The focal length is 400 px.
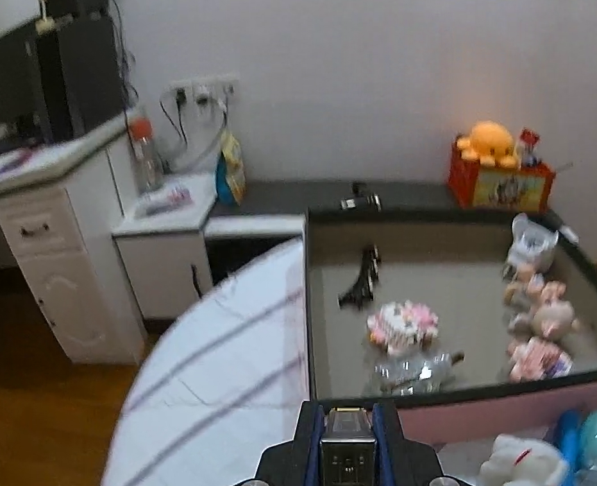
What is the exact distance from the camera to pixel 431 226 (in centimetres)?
40.7

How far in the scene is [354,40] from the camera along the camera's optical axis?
3.801 feet

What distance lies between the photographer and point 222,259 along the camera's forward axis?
3.901 feet

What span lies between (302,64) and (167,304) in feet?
2.96

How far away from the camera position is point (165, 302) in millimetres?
1269

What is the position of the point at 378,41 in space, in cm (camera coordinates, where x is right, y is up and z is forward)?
(23.5, 66.6, 115.4)

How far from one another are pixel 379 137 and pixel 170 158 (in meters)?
0.75

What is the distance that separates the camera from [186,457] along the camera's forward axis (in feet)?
0.76

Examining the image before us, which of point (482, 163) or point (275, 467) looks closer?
point (275, 467)

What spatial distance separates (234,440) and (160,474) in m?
0.06

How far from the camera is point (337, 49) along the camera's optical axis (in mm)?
1179

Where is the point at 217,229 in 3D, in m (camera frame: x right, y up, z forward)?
(-0.235, 0.043, 1.139)

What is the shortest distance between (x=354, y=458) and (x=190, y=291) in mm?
1206

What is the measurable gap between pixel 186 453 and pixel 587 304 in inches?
14.91

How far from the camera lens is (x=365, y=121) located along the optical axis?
4.264ft

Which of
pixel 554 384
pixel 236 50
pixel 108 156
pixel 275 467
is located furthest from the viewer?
pixel 236 50

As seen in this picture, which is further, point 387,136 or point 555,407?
point 387,136

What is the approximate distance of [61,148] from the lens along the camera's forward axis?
96.5 centimetres

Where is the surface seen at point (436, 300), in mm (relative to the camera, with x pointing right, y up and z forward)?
(130, -52, 354)

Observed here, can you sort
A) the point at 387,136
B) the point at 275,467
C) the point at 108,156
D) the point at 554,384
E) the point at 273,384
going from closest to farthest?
the point at 275,467
the point at 554,384
the point at 273,384
the point at 108,156
the point at 387,136

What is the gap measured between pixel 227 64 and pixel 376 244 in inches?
41.77

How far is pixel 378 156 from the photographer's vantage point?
135.9cm

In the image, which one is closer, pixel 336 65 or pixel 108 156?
pixel 108 156
